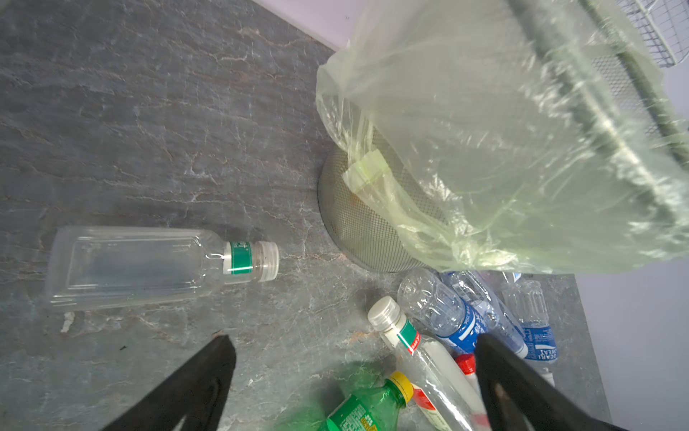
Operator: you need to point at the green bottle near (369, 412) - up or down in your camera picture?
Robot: down
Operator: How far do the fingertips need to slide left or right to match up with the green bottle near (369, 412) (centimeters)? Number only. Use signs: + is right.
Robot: 2.2
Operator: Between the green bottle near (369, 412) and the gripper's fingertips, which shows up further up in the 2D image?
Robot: the gripper's fingertips
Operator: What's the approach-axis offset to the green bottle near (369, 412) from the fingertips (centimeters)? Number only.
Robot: 7.1
